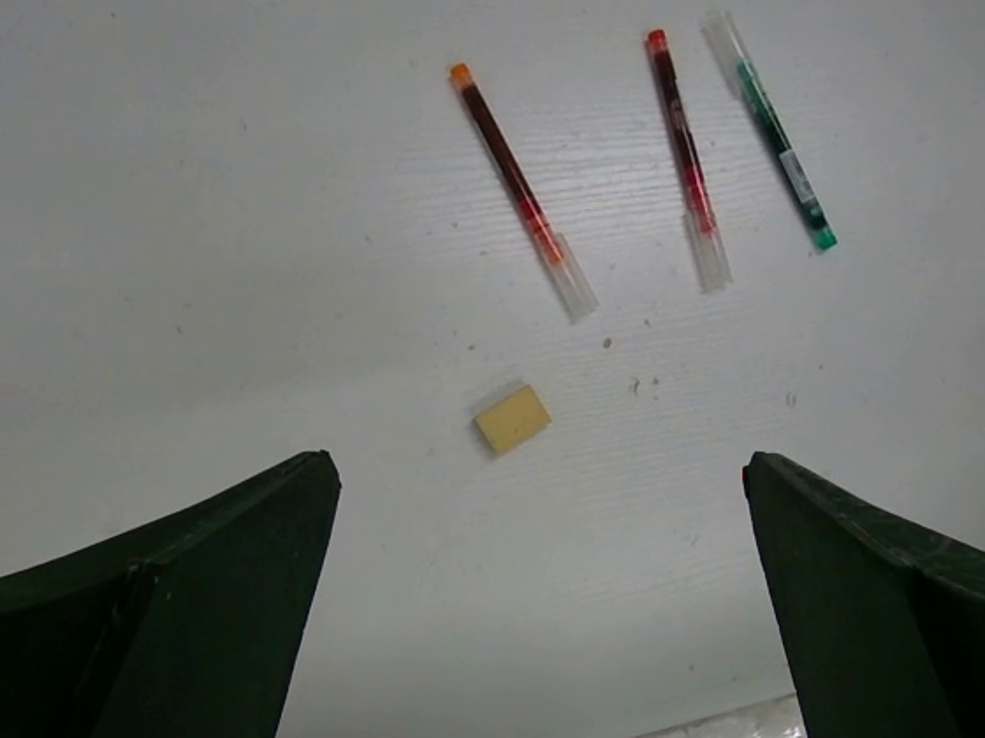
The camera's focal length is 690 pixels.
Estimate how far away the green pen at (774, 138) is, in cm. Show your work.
Physical size ≈ 14.4 cm
Endpoints: (713, 16), (830, 249)
Apparent size = √((830 − 713)² + (249 − 16)²) = 261 px
Depth = focal length × physical size / apparent size = 690 × 14.4 / 261 = 38.1 cm
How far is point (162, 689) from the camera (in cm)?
8.6
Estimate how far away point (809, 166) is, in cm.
38.6
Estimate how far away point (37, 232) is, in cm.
31.2
